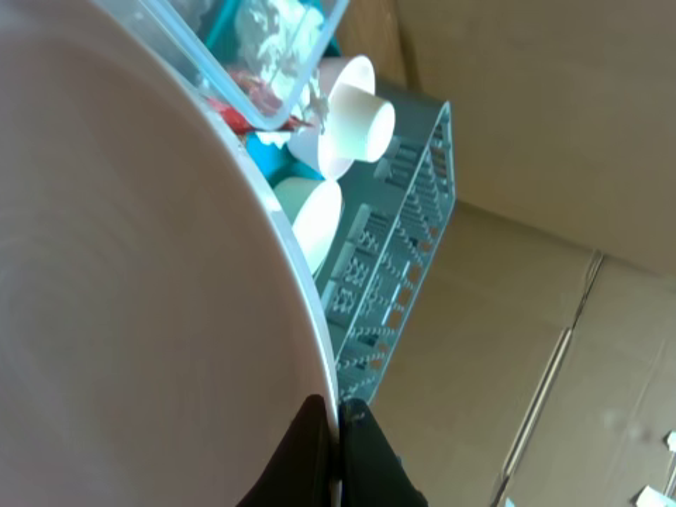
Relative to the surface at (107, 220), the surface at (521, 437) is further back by 97.5 cm.
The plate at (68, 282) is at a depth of 11.6 cm.
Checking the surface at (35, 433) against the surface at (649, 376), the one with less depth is the surface at (35, 433).
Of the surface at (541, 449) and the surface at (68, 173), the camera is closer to the surface at (68, 173).
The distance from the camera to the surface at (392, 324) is 100.5 cm.
